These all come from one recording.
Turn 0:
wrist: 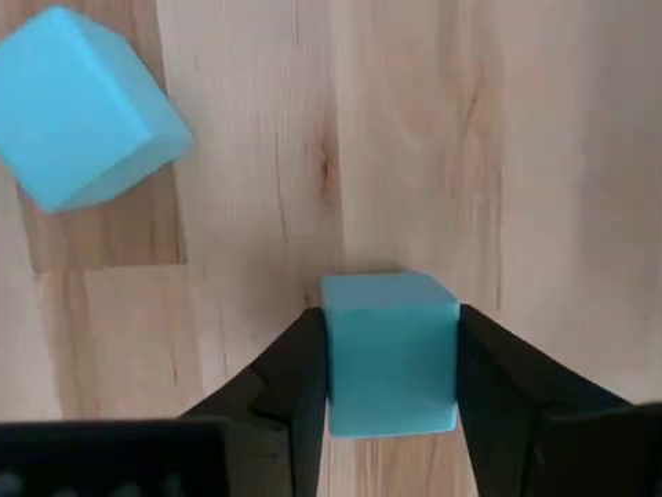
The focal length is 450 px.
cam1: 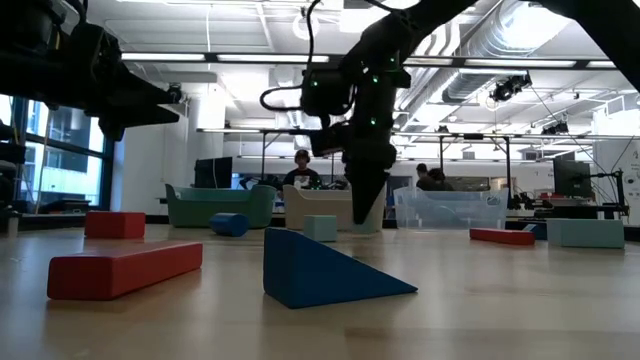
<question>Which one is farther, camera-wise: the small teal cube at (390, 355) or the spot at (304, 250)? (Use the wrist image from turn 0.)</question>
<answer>The spot at (304, 250).</answer>
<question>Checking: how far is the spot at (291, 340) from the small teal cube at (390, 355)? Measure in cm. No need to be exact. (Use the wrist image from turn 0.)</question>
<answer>2 centimetres.</answer>
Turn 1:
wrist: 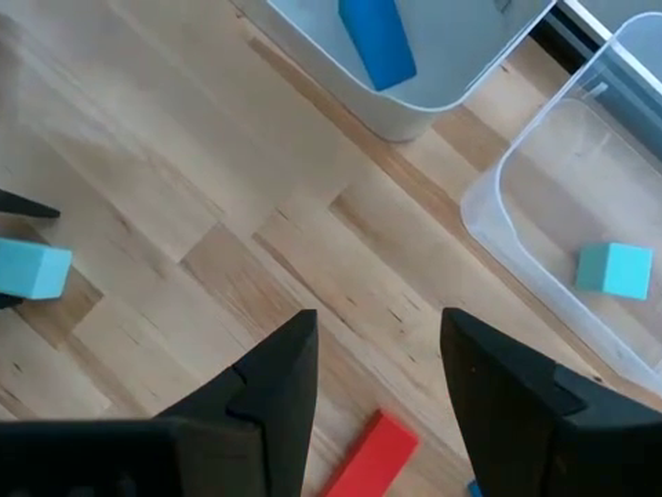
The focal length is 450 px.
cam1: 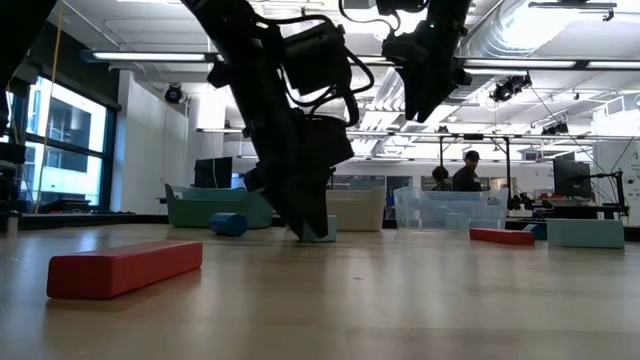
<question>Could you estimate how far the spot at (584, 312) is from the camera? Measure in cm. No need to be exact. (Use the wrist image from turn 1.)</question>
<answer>25 centimetres.</answer>
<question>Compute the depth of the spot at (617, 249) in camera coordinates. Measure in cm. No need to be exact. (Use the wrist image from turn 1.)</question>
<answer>26 centimetres.</answer>
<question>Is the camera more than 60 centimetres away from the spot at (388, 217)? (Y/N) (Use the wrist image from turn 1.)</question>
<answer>N.</answer>
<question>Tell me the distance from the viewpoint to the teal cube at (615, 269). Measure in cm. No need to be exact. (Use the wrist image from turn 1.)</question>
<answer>26 centimetres.</answer>
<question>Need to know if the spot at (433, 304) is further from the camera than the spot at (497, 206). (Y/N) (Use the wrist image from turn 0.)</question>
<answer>N.</answer>
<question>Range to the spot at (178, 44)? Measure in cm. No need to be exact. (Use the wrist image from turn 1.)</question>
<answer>29 centimetres.</answer>
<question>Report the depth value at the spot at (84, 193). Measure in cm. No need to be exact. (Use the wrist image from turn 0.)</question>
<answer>10 centimetres.</answer>
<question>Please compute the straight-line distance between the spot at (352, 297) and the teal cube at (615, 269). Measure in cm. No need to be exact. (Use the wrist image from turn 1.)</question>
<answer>16 centimetres.</answer>
